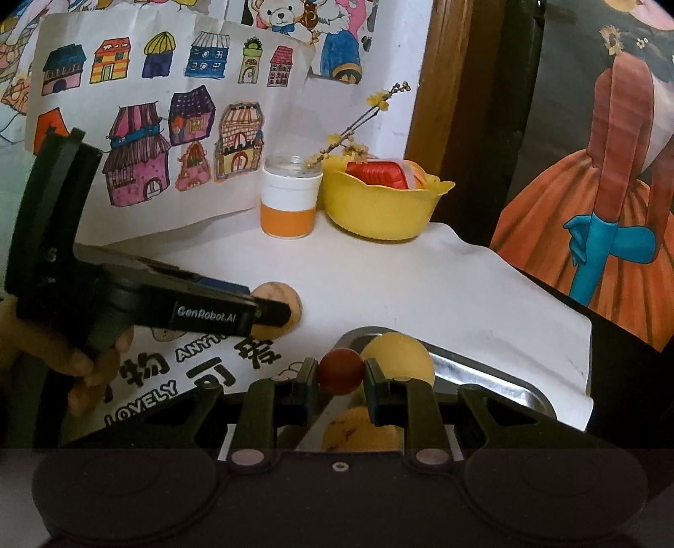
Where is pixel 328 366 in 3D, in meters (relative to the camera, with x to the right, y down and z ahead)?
(-0.005, 0.035, 0.141)

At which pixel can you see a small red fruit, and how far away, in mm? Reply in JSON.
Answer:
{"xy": [340, 371], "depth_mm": 140}

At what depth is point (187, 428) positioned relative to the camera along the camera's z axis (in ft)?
0.204

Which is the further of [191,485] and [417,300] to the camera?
[417,300]

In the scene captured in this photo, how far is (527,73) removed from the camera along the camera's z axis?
0.489m

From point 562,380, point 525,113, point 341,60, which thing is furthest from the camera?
point 525,113

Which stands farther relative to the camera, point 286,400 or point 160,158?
point 160,158

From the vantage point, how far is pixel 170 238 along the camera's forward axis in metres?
0.351

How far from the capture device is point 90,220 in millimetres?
250

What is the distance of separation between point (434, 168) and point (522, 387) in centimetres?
42.9

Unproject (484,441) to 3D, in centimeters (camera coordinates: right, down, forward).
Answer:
(3.3, 3.4, 6.0)

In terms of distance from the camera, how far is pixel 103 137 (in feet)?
0.726

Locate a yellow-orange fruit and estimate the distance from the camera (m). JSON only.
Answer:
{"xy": [357, 429], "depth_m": 0.166}

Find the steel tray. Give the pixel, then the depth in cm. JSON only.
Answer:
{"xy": [484, 375], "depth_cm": 24.9}

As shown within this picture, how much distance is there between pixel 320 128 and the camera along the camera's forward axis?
46.0 centimetres

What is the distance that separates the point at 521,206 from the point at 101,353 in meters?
0.789

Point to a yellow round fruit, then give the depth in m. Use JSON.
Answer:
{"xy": [400, 353], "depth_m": 0.206}

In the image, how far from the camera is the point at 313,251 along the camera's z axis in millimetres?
418

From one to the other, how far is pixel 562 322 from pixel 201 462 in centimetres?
47.2

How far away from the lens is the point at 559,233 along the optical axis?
59.9 centimetres

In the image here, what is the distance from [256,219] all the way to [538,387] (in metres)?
0.424
